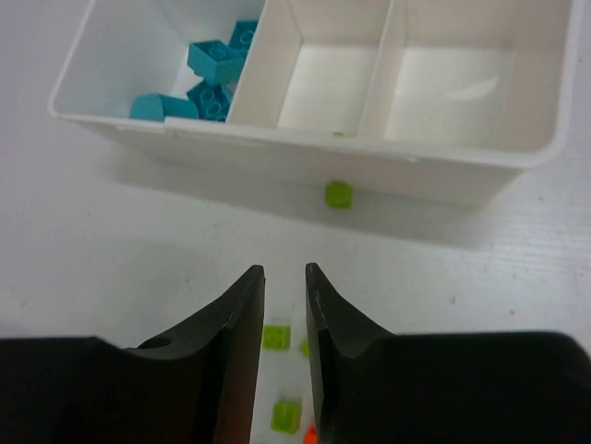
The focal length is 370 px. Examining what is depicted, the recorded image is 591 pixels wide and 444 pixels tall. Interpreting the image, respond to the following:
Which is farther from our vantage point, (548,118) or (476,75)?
(476,75)

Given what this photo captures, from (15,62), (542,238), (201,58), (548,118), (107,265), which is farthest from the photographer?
(15,62)

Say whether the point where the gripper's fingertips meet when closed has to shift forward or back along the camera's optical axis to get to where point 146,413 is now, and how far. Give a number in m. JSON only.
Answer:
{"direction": "back", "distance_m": 0.101}

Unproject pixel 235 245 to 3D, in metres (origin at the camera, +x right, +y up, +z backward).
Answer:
(-0.049, -0.016, -0.286)

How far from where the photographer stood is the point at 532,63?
199mm

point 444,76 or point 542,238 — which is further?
point 444,76

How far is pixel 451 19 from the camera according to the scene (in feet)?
0.81

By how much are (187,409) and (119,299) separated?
0.29 metres

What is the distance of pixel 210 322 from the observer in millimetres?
87

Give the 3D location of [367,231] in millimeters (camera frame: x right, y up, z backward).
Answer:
(49, -5, -254)

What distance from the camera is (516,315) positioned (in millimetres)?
212

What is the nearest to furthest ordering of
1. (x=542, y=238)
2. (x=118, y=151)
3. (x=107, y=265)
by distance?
(x=542, y=238), (x=107, y=265), (x=118, y=151)

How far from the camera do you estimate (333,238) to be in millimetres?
261

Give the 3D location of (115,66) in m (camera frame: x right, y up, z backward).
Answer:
(-0.148, 0.129, -0.295)

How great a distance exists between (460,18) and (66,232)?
381 mm

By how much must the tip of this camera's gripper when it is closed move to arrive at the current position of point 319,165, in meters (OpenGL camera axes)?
(0.019, 0.054, -0.068)

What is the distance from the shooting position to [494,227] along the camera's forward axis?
228 mm

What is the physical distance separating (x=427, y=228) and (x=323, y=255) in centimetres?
7.3

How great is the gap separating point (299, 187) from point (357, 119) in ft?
0.22

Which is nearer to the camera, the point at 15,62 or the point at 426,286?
the point at 426,286

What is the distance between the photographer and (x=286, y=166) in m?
0.24

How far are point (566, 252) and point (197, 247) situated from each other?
0.25 m

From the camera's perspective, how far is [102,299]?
317 millimetres

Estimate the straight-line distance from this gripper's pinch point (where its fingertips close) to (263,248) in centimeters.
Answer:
13.0

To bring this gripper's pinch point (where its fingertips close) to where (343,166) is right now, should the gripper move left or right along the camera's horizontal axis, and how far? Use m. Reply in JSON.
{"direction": "right", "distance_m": 0.032}

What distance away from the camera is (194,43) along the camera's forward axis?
0.28 m

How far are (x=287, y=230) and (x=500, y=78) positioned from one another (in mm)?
182
